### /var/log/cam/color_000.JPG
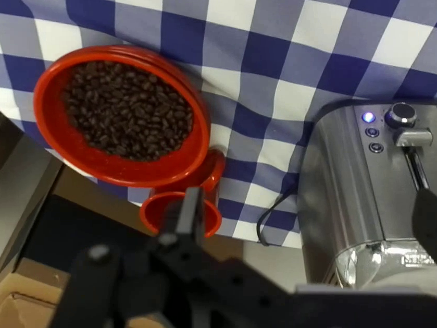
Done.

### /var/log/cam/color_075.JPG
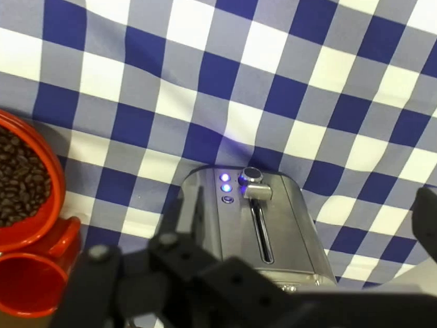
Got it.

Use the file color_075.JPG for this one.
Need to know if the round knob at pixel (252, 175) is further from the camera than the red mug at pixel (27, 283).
Nope.
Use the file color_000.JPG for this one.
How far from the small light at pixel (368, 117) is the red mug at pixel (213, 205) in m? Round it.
0.20 m.
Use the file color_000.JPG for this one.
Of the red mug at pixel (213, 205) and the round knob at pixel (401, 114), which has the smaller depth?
The round knob.
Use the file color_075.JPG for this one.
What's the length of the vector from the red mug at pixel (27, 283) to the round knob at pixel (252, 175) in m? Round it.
0.30 m.
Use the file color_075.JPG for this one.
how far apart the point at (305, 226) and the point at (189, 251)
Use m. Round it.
0.27 m.
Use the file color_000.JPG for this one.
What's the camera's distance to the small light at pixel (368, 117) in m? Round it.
0.36 m.
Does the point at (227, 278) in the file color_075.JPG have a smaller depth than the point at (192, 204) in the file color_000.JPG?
Yep.
